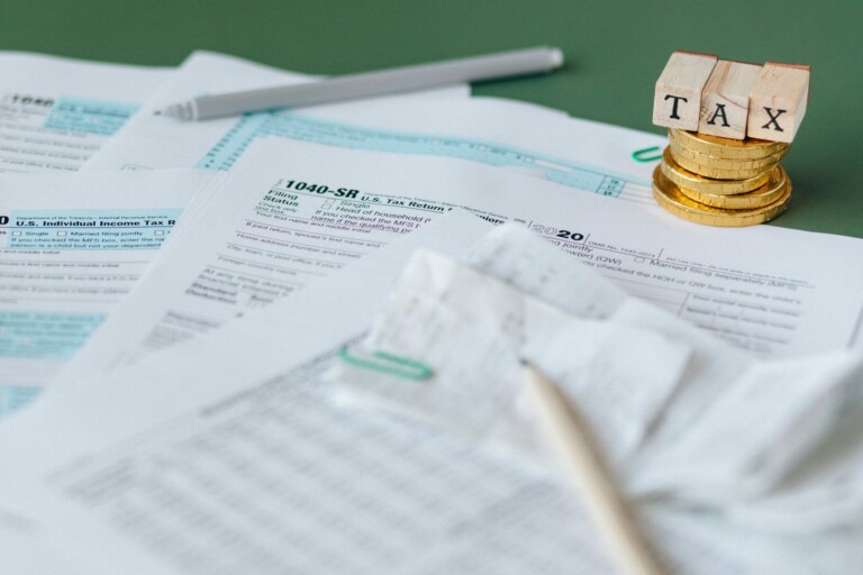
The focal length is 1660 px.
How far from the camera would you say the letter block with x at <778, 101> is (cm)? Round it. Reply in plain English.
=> The letter block with x at <778, 101> sits 45 cm from the camera.
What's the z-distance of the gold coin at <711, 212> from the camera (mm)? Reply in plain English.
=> The depth of the gold coin at <711, 212> is 472 mm.
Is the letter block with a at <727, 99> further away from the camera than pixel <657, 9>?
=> no
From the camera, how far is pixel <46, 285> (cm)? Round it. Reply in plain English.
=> Seen from the camera, pixel <46, 285> lies at a depth of 45 cm.
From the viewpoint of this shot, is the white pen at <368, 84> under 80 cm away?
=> yes
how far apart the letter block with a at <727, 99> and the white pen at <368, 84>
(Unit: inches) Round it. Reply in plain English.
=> The actual distance between the letter block with a at <727, 99> and the white pen at <368, 84> is close to 5 in.
